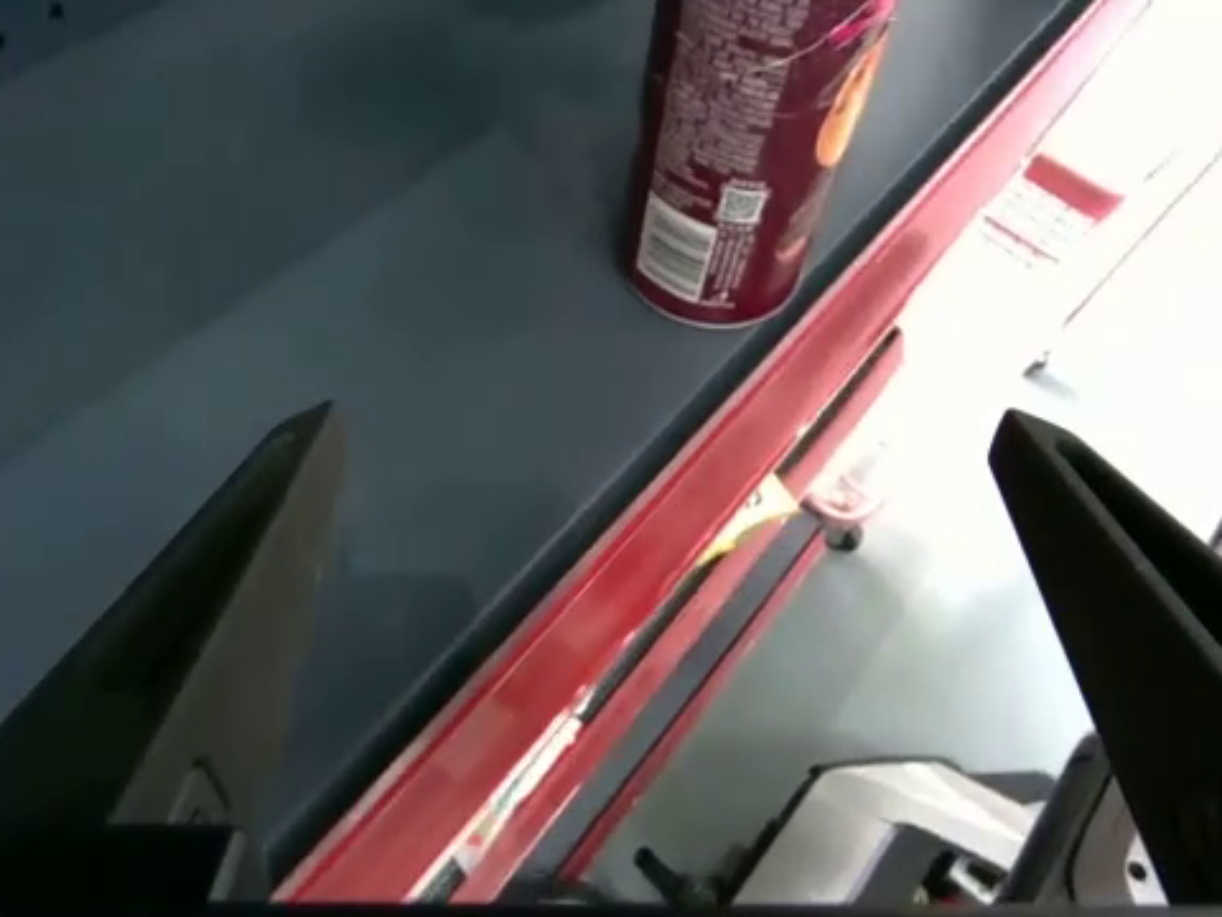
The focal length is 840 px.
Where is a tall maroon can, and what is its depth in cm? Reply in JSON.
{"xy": [762, 64], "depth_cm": 20.5}
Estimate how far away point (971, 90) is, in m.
0.346
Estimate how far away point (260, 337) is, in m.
0.261
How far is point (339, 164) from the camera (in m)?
0.300
